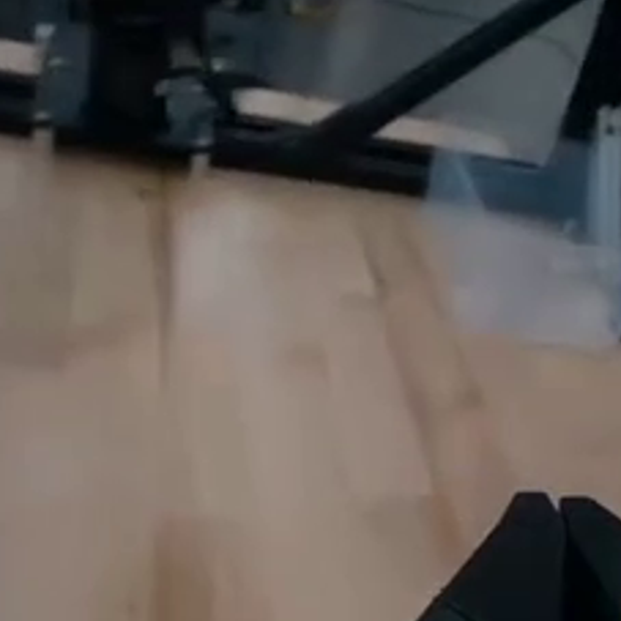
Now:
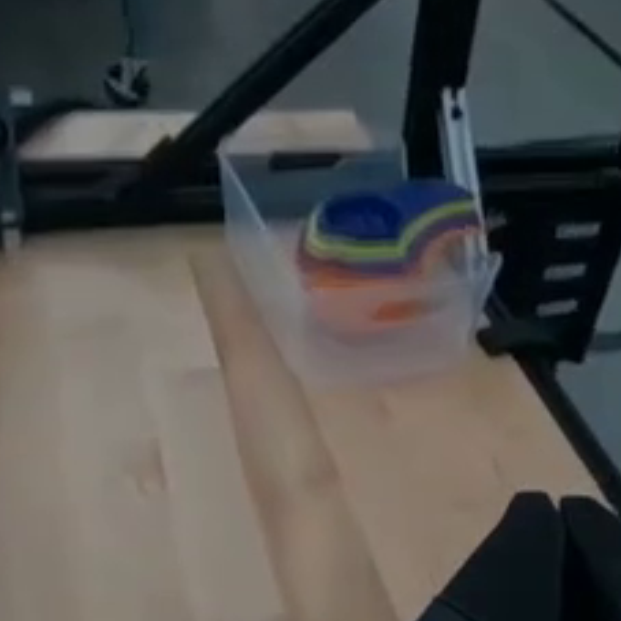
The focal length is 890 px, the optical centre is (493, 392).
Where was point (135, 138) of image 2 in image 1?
[304, 112]
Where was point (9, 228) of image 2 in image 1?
[200, 153]
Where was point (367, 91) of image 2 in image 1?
hidden
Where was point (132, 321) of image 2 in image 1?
[301, 249]
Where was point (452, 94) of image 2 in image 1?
[609, 112]
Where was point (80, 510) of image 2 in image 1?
[251, 379]
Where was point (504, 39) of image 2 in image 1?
hidden
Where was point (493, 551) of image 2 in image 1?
on the gripper
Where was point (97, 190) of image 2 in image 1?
[280, 141]
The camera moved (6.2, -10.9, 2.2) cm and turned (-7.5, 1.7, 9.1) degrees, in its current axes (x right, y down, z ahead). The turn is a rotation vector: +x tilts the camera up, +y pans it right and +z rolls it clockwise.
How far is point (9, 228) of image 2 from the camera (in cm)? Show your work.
Same point in image 1: (200, 153)
Lens distortion: small
Without the rotation = (200, 153) rotated by (7.5, -1.7, -9.1) degrees = (112, 75)
Shift in y = 75 - 228 = -153 px
Pixels from centre = 75 - 392 = -317 px
Depth = (focal length * move down - pixels from centre * move ahead) / shift = (890 * (-10.9) - (-317) * 2.2) / (-153) = (-9701 - (-697.4)) / (-153) = -9003.6 / (-153) = 58.8 cm
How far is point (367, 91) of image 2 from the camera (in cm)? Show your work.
Same point in image 1: hidden, so can't triangulate
Depth: about 274.4 cm
